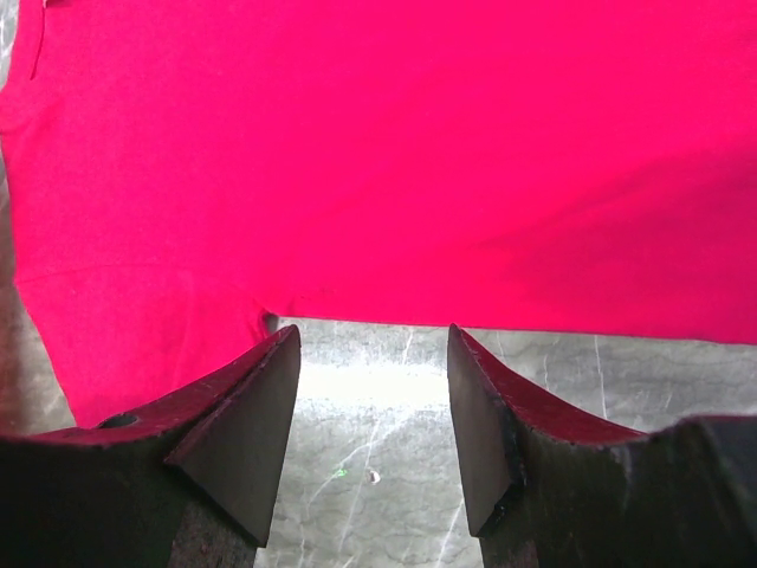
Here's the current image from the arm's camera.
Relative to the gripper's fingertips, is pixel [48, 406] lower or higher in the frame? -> lower
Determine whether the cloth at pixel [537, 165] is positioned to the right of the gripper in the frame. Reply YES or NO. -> YES
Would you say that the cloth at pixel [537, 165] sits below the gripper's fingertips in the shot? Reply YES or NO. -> NO
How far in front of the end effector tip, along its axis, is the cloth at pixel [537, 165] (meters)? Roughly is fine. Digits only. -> 0.09
